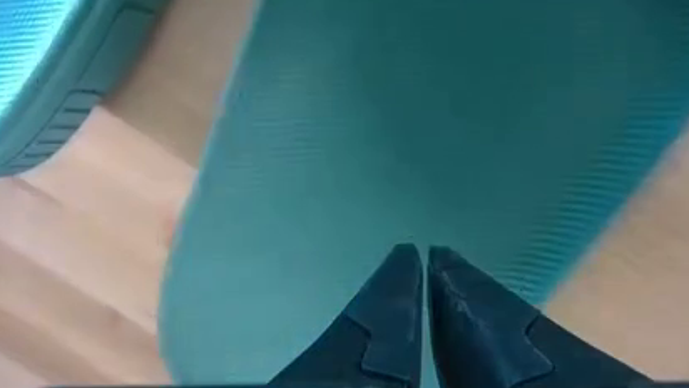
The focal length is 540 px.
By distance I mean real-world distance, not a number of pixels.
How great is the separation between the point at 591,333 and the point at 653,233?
0.06 m

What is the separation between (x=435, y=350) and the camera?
0.310 ft

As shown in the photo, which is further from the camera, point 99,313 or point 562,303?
point 99,313

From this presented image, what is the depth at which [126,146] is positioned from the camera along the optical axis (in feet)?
1.09

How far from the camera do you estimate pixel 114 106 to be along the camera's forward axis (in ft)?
1.08

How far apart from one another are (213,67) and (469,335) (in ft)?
0.87

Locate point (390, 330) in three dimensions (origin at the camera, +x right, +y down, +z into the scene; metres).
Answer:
(0.006, 0.018, 0.071)

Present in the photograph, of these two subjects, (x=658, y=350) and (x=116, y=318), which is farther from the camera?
(x=116, y=318)

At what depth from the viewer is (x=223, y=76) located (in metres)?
0.31

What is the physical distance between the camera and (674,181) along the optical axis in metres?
0.25

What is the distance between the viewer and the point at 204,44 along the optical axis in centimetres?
30.6

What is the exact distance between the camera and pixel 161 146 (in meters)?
0.33

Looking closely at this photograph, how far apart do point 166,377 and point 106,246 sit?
3.58 inches

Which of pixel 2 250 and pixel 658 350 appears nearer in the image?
pixel 658 350

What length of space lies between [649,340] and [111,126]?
32.3 centimetres

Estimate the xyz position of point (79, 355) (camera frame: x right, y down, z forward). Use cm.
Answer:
(-17.3, 10.6, 37.2)

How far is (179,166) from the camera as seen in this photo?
326 millimetres

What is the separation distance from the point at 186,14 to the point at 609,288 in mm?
270

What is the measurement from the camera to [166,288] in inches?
12.34

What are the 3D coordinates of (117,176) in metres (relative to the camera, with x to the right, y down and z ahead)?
(-0.136, -0.011, 0.338)

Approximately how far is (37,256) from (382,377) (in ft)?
1.21
